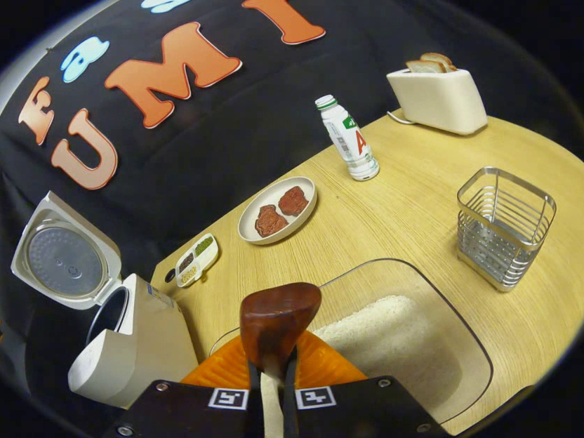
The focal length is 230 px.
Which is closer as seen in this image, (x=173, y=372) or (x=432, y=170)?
(x=173, y=372)

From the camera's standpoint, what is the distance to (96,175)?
0.618 m

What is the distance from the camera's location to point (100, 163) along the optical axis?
0.596 meters

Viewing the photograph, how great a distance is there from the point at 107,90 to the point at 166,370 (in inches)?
35.94

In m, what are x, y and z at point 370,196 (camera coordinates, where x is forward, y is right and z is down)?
(0.423, 0.154, -0.050)

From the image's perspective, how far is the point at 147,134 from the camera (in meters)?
0.607

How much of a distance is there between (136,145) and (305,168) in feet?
1.959

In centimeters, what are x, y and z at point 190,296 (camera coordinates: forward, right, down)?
(50.2, -25.5, 22.4)

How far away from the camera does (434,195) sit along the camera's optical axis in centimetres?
32.9

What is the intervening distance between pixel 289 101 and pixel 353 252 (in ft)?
1.980

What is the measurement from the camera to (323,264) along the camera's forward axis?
36.3 centimetres

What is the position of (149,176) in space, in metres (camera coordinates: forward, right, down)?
(0.698, -0.518, -0.186)

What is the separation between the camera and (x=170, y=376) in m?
0.186

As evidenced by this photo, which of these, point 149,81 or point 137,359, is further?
point 149,81

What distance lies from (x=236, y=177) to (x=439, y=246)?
698 mm

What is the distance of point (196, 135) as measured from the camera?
2.175 feet

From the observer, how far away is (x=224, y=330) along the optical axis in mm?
354

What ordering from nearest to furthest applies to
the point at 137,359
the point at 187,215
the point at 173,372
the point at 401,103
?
the point at 137,359, the point at 173,372, the point at 401,103, the point at 187,215

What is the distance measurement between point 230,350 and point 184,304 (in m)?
0.488

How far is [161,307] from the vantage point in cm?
32.0

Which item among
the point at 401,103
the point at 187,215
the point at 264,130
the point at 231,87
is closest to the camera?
the point at 401,103

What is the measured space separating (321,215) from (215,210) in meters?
0.525

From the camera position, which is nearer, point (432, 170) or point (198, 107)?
point (432, 170)
